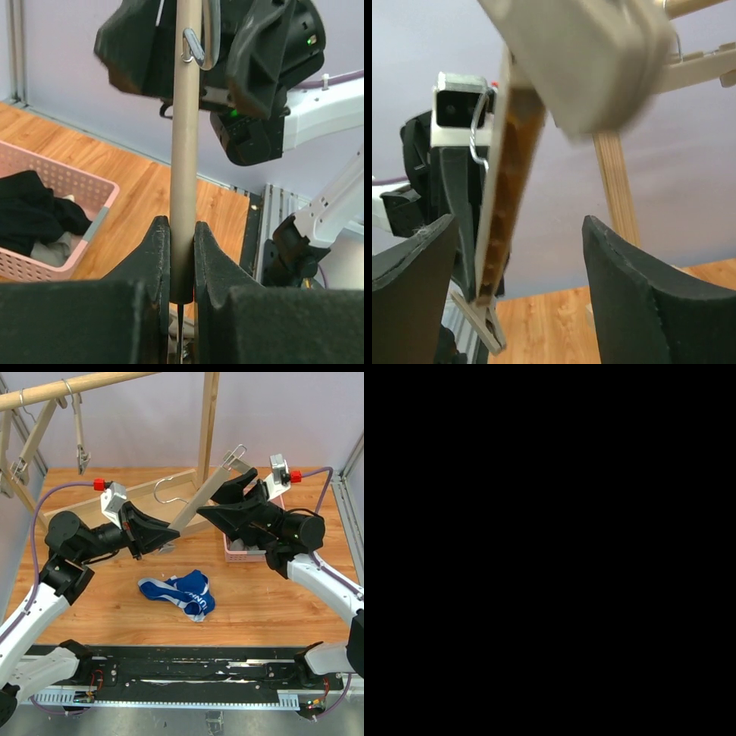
How far do the fingertips need to slide left or right to match up with the bar at (510, 174), in cm? Tell me briefly.
Answer: Approximately 0.4 cm left.
how far forward along the approach axis is the bar at (510, 174) relative to the finger tips
Measure in cm. Tell me briefly.
Answer: 1.4 cm in the pointing direction.
